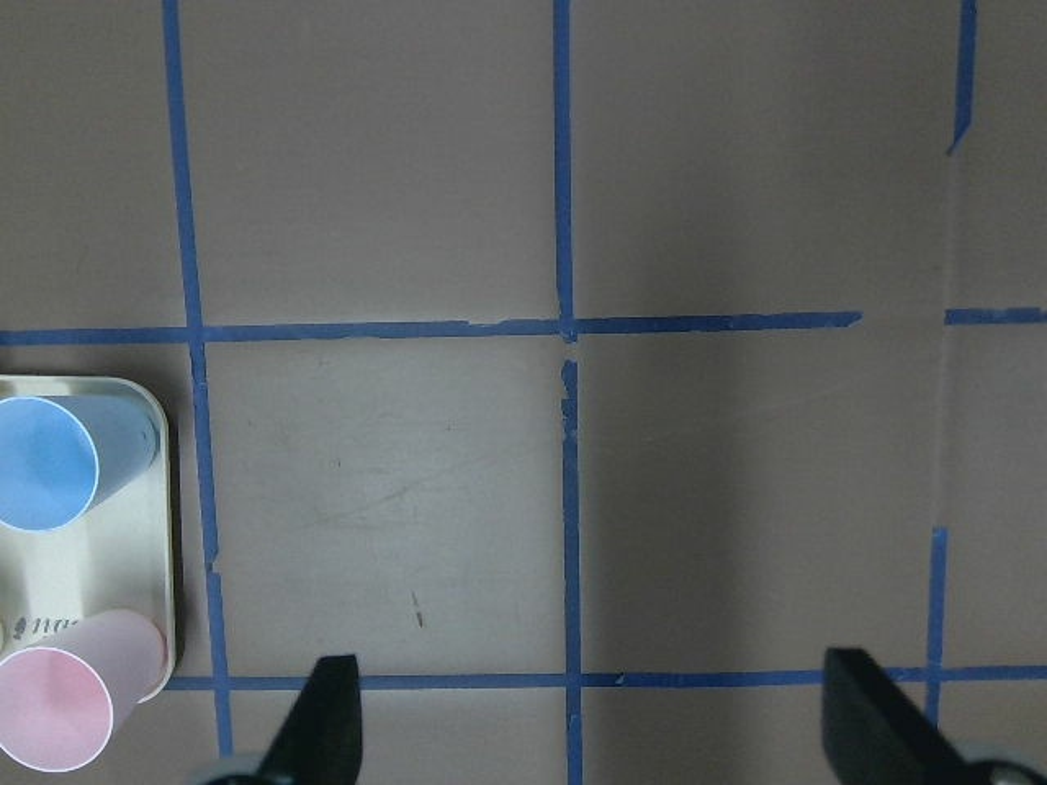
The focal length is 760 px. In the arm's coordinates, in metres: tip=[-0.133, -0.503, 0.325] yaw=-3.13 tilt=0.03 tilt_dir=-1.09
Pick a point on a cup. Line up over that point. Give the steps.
Cup: at (71, 448)
Spot straight below the gripper: (559, 440)
Error right in the image ≈ -0.314 m
Error up in the image ≈ 0.002 m
Image right, in the arm's axes = (cos(yaw), sin(yaw)) = (cos(-3.13), sin(-3.13)) = (-1.000, -0.012)
Image up, in the arm's axes = (-sin(yaw), cos(yaw)) = (0.012, -1.000)
Move = error right × image right + error up × image up = -0.314 × (-1.000, -0.012) + 0.002 × (0.012, -1.000) = (0.314, 0.002) m
Goal = tip + move = (-0.133, -0.503) + (0.314, 0.002) = (0.181, -0.501) m
Distance to move = √(0.314² + 0.002²) = 0.314 m
Already lined up (within 0.02 m)? 0.314 ≥ 0.02, so no
